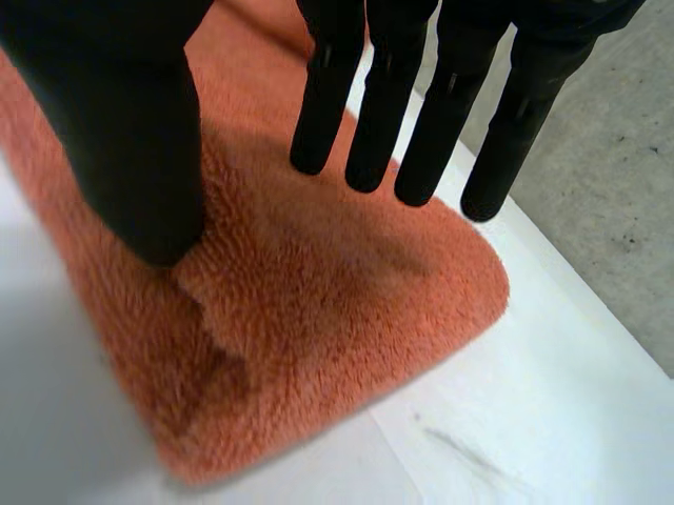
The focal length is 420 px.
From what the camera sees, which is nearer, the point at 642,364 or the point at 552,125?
the point at 642,364

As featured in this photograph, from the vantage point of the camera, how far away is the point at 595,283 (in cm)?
57.1

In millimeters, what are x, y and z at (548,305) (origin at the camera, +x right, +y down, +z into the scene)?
(191, 50, 367)

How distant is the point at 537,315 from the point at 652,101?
1.278ft

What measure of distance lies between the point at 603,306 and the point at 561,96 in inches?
11.73

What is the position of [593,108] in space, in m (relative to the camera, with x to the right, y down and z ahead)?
(0.354, -0.191, 0.560)

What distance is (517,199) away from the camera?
62.6 centimetres

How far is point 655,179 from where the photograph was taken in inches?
20.62

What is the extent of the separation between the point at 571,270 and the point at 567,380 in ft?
1.099

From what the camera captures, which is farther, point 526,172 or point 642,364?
point 526,172

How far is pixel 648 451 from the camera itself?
29.5 centimetres

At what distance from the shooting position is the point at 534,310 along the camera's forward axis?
0.332 meters

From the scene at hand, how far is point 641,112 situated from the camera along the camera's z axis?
52.8cm

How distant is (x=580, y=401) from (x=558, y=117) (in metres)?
0.452

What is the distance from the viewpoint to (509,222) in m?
0.492

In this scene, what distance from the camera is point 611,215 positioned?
21.86 inches

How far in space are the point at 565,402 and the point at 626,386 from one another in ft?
0.521

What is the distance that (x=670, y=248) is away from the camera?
51.9cm

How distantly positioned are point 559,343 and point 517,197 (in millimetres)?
355

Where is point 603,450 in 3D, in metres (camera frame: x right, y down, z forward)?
(0.164, 0.122, 0.249)
